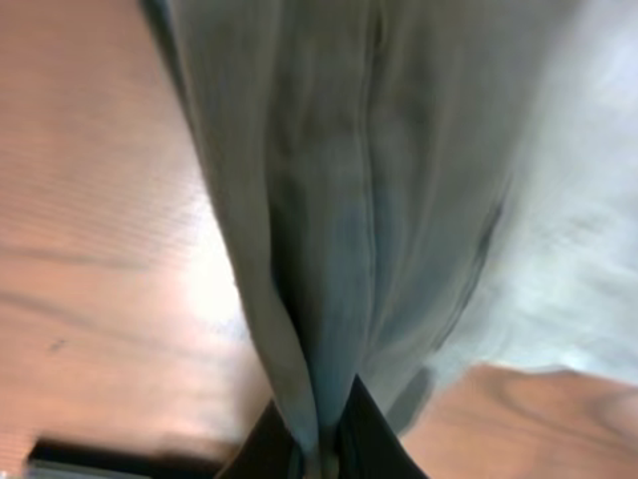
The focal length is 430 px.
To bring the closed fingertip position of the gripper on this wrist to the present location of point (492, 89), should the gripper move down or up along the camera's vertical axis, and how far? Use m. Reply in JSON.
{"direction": "up", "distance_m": 0.117}

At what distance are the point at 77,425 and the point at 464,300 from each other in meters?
0.340

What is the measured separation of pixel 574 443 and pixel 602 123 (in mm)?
295

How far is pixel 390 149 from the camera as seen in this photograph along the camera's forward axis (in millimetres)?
248

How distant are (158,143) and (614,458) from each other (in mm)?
476

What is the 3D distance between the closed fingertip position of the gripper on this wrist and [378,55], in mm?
194

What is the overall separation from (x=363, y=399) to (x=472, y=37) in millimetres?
214

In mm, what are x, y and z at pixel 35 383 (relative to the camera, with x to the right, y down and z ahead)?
(-231, 117, 349)

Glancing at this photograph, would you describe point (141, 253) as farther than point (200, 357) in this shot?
No

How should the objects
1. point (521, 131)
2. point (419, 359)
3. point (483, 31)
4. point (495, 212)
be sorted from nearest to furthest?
point (483, 31)
point (521, 131)
point (495, 212)
point (419, 359)

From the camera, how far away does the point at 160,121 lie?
25.2 cm

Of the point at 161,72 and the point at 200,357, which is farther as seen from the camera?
the point at 200,357

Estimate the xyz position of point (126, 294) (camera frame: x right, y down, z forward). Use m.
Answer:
(-0.137, 0.039, 0.309)

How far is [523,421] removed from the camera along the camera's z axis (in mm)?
372

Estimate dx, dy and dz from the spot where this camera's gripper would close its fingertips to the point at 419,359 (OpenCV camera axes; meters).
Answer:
(0.077, 0.058, 0.232)

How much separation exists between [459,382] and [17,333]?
1.135ft

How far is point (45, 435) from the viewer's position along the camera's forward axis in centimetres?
37.8

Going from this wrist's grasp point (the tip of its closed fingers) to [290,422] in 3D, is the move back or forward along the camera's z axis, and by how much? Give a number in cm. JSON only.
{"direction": "back", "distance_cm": 2.3}

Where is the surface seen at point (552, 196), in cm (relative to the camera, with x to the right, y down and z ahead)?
(14.9, -2.8, 27.2)

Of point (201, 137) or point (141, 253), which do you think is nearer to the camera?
point (201, 137)

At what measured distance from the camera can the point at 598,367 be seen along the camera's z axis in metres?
0.341

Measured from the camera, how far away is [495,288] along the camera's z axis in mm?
303

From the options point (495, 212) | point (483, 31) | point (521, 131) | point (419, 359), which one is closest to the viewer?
point (483, 31)

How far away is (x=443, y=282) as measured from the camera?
0.293 metres

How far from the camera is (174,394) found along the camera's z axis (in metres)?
0.355

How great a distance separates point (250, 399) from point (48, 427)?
0.182 metres

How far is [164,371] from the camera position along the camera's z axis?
0.343 m
